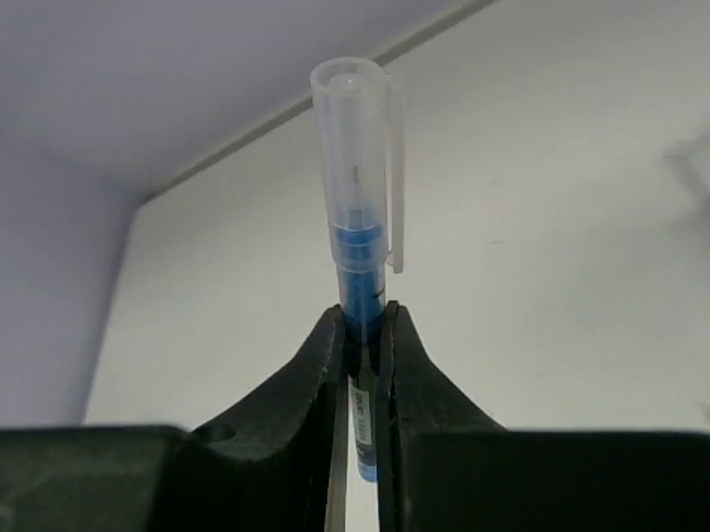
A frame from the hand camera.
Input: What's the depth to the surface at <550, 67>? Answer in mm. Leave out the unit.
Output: 454
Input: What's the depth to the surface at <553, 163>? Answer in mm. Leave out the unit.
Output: 421
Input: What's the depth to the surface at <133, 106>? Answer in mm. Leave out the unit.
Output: 749
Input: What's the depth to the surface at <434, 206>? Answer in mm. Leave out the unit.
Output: 493
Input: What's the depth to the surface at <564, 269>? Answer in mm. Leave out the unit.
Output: 386
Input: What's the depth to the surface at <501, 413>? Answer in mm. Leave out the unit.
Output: 385
